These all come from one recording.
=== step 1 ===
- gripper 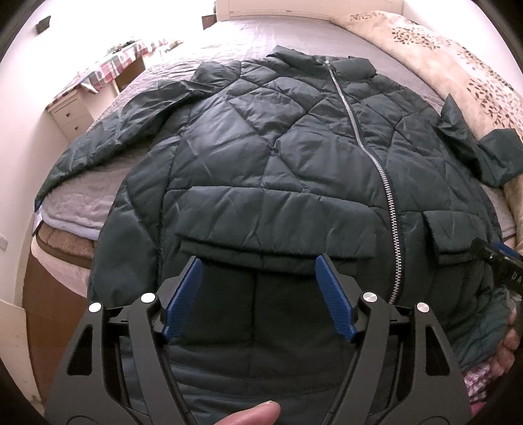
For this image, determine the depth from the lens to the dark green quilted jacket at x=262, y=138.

About 0.189 metres.

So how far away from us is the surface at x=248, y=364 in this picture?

About 0.121 metres.

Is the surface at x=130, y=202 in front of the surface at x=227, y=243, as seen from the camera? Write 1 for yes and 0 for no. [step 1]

0

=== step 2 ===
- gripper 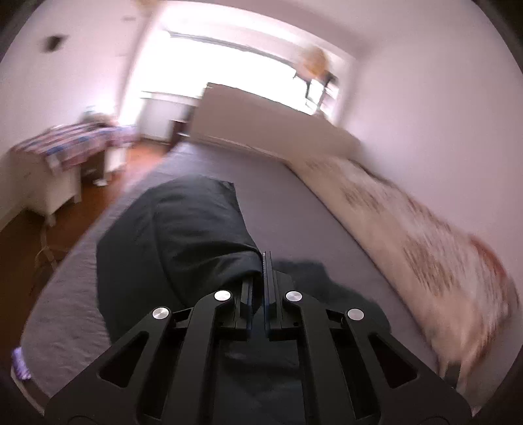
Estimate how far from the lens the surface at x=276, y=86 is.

About 2.932 metres.

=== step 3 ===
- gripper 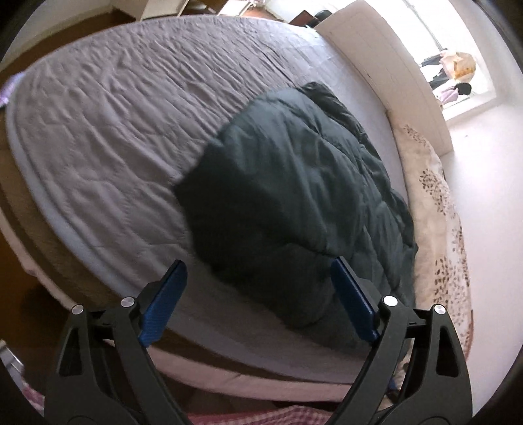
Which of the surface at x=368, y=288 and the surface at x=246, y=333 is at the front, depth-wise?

The surface at x=368, y=288.

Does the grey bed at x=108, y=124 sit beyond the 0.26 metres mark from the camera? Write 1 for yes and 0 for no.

0

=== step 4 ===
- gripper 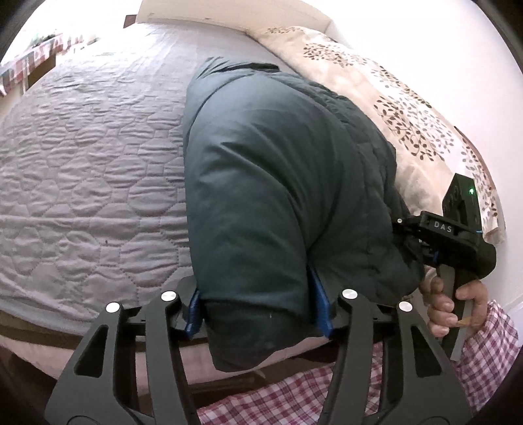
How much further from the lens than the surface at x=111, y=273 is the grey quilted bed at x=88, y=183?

About 0.031 metres.

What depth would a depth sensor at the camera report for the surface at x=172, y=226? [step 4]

About 0.183 metres.

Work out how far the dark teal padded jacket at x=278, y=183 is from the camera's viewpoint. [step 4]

About 0.093 metres.

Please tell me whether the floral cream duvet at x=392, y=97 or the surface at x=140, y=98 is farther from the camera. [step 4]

The floral cream duvet at x=392, y=97.

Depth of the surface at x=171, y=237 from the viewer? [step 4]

About 0.177 metres.

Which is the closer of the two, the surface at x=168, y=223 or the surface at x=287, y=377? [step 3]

The surface at x=168, y=223.

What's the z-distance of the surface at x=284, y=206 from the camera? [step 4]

About 0.091 metres.

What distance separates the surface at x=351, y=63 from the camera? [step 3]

About 1.259 metres.

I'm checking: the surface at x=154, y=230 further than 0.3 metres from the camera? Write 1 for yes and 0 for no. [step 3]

0

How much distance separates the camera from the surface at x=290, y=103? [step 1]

About 0.252 metres.

